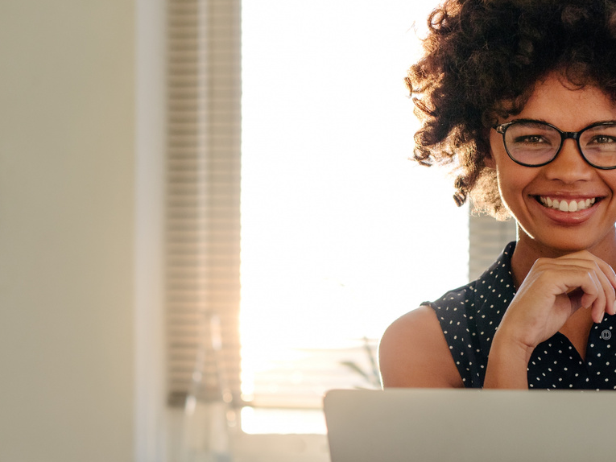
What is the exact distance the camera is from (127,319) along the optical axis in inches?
103

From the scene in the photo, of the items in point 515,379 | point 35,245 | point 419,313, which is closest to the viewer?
point 515,379

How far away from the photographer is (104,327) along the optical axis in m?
2.63

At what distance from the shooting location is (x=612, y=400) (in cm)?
76

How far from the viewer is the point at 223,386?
8.66 ft

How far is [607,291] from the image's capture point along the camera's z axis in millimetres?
1415

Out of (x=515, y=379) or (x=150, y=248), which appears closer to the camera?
(x=515, y=379)

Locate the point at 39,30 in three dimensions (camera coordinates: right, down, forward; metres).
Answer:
(-0.63, -0.47, 2.70)

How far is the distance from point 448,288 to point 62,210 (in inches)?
37.2

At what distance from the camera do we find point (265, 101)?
2.83 metres

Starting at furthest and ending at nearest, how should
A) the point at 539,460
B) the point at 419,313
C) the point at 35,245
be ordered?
the point at 35,245 > the point at 419,313 > the point at 539,460

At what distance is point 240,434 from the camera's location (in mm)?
2725

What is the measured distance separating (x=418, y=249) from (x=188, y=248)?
570 millimetres

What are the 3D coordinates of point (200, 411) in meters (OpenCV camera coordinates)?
(-0.25, 0.43, 2.64)

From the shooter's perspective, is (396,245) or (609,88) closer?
(609,88)

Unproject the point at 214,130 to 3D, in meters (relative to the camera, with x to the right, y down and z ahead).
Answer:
(-0.23, -0.25, 2.83)

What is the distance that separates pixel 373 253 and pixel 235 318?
0.38 metres

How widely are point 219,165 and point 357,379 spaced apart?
2.08ft

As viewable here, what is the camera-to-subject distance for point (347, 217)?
276cm

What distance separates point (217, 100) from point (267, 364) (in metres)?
0.67

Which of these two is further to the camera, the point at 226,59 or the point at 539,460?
the point at 226,59

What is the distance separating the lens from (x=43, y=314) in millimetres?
2649

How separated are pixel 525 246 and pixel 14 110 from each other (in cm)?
147
